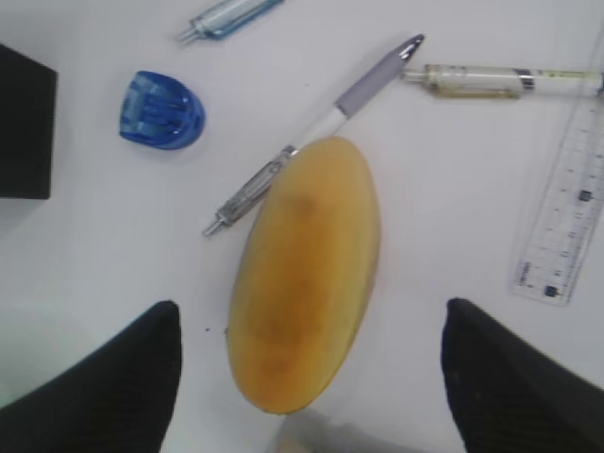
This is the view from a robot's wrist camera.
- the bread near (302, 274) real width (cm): 5.7
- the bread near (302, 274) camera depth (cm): 18.2
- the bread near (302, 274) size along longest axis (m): 0.117
